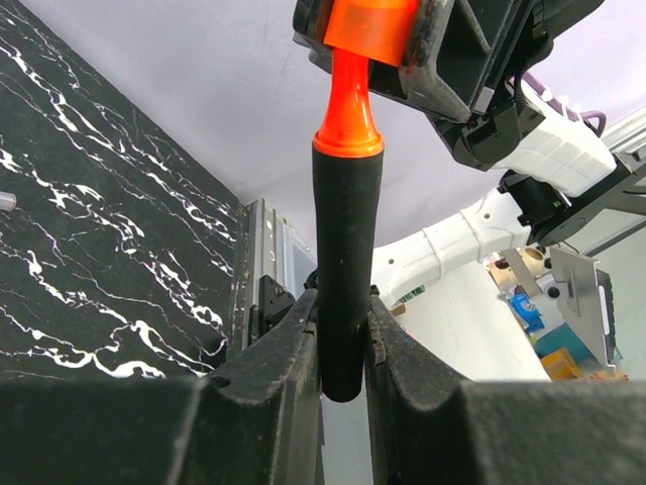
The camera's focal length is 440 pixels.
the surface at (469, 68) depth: 0.141 m.
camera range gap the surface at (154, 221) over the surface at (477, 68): 0.356 m.
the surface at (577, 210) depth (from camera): 0.434 m.
